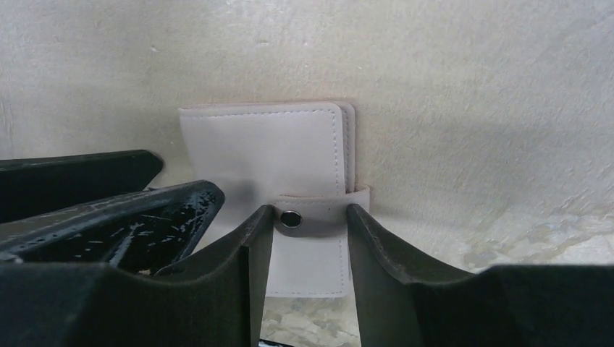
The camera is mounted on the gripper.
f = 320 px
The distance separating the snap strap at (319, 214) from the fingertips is 0.8cm.
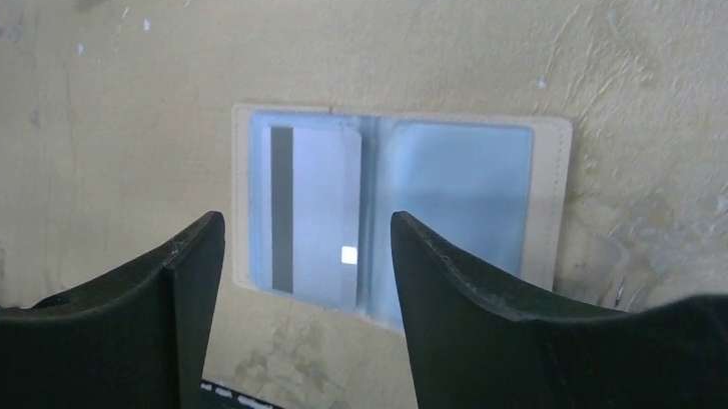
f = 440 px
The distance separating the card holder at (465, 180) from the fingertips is 7.2cm.
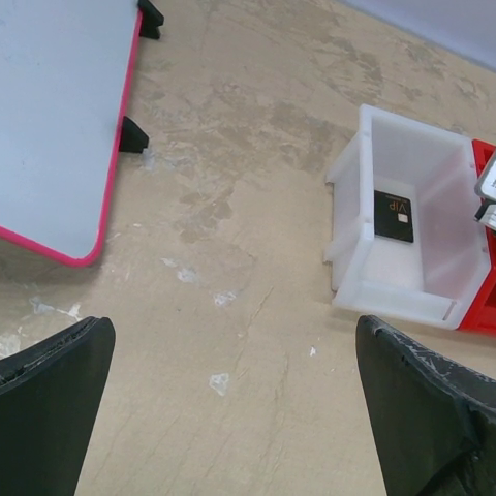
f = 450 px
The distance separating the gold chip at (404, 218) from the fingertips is 35.7cm.
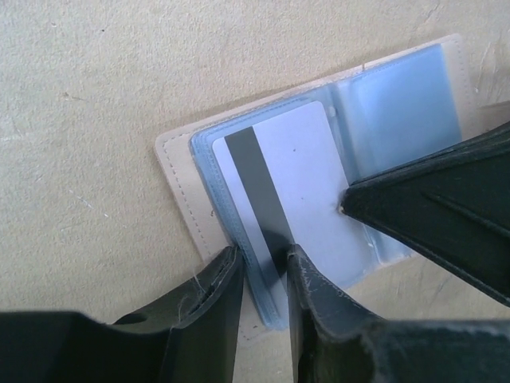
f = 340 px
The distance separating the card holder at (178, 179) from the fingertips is 4.7cm.
